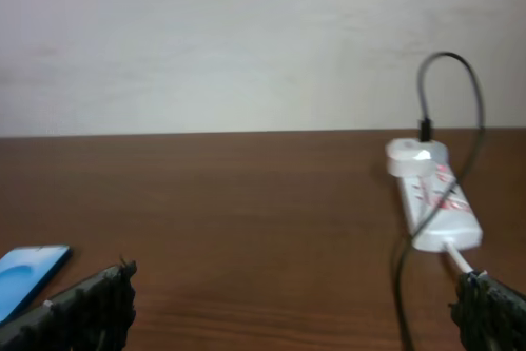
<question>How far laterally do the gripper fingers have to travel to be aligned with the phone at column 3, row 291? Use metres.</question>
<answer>left: 0.287m</answer>
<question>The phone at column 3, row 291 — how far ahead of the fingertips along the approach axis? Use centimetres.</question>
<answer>around 17.3cm</answer>
